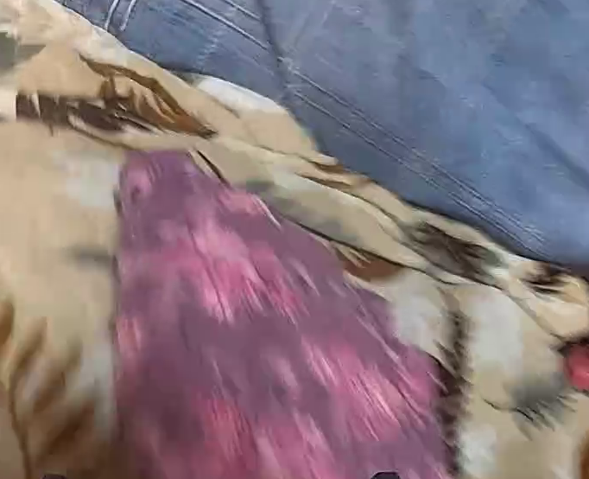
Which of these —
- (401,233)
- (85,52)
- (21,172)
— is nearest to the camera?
(21,172)

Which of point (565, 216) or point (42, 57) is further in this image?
point (565, 216)

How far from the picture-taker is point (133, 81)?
13.95 inches

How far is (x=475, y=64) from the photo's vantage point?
45.3 centimetres

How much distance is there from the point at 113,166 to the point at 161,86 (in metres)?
0.09

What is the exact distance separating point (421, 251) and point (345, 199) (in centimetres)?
9.0

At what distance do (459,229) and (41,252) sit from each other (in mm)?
392

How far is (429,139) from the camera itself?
0.48m

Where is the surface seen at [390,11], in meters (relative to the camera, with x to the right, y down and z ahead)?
(0.087, -0.201, 0.431)

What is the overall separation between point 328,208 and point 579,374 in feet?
1.19

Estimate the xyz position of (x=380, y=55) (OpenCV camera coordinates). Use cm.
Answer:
(7.7, -16.3, 44.5)

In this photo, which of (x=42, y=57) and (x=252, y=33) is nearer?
(x=42, y=57)

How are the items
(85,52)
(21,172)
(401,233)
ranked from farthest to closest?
(401,233)
(85,52)
(21,172)

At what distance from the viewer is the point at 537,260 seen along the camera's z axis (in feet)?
1.76

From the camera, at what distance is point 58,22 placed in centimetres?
33.5

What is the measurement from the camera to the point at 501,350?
18.21 inches

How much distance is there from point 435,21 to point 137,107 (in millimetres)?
270

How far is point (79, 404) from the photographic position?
206mm

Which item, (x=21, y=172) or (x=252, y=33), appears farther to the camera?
(x=252, y=33)

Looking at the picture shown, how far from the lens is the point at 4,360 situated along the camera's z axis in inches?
7.75

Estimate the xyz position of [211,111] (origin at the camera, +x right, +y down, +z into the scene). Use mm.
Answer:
(-59, -97, 386)

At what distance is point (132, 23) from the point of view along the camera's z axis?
40.3 centimetres

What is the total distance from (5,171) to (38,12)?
15.4 centimetres
